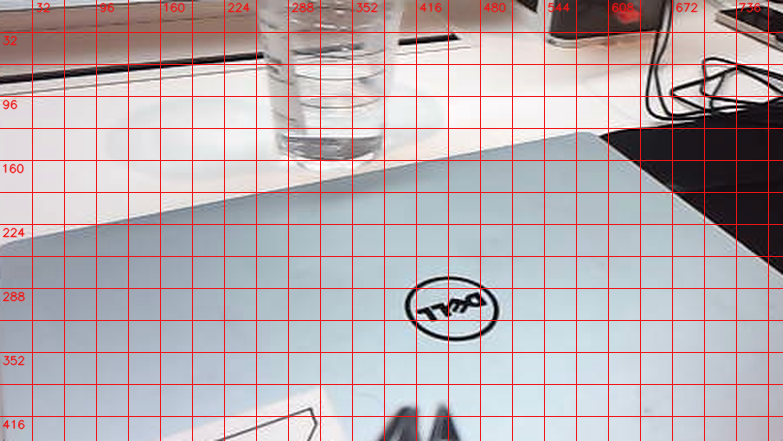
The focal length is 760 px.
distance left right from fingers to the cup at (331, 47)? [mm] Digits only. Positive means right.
-82
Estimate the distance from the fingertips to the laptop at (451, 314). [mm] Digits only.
225
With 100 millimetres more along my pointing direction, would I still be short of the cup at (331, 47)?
Yep.
